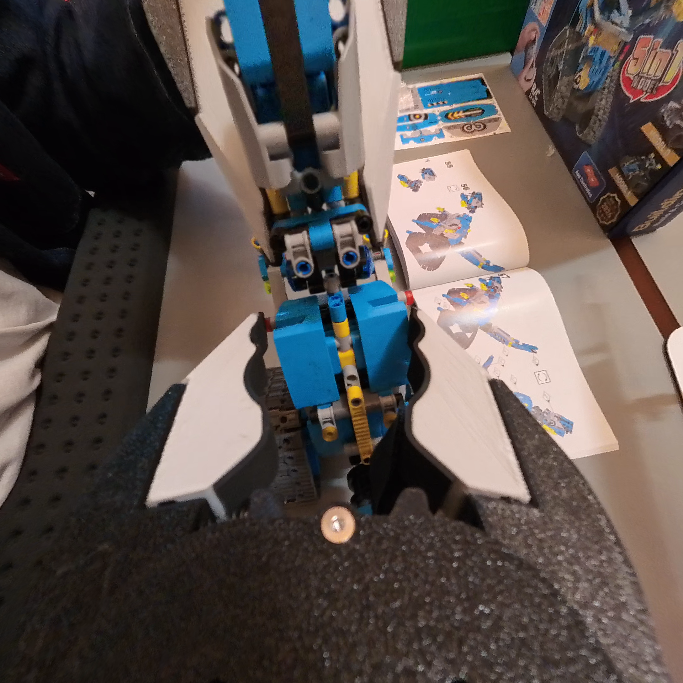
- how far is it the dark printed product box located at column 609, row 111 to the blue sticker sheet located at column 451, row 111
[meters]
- approx. 0.189m
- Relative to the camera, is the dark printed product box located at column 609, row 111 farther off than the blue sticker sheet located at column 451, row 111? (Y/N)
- N
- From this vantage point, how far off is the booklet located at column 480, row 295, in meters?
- approx. 0.282m
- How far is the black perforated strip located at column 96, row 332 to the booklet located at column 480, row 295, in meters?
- approx. 0.387m
